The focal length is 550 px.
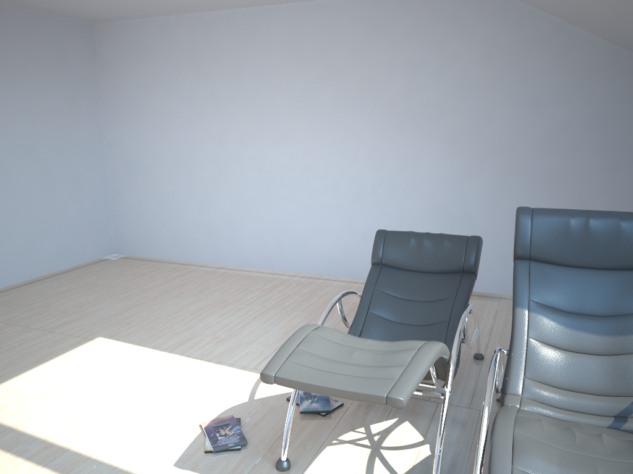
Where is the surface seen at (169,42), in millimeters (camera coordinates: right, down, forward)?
(-1702, -2252, 6329)

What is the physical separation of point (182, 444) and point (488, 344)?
8.13 feet

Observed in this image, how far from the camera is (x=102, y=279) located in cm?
620

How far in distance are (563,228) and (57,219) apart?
5558 mm

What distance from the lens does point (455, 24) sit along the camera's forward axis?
5.10 m

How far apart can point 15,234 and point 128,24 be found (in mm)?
2762

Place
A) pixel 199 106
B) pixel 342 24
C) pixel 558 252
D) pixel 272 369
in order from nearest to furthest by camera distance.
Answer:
pixel 272 369
pixel 558 252
pixel 342 24
pixel 199 106

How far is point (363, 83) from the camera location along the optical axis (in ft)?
18.2

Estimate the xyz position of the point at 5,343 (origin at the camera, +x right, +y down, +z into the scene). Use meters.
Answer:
(-2.50, 0.86, 4.41)

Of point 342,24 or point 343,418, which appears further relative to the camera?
point 342,24

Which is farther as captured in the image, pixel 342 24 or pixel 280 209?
pixel 280 209

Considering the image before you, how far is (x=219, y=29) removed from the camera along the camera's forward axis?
6.05m

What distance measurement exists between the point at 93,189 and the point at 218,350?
3.62m

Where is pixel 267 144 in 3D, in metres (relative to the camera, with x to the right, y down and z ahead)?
(-0.54, -1.03, 6.09)

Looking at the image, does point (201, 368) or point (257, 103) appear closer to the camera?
point (201, 368)

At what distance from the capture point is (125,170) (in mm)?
6932

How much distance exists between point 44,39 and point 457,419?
577 centimetres

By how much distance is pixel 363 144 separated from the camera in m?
5.67

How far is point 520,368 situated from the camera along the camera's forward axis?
2686mm

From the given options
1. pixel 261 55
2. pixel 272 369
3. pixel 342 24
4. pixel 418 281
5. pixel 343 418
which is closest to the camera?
pixel 272 369

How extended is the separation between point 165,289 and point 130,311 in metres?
0.71

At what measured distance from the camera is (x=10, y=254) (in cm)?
585

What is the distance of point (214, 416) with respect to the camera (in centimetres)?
328
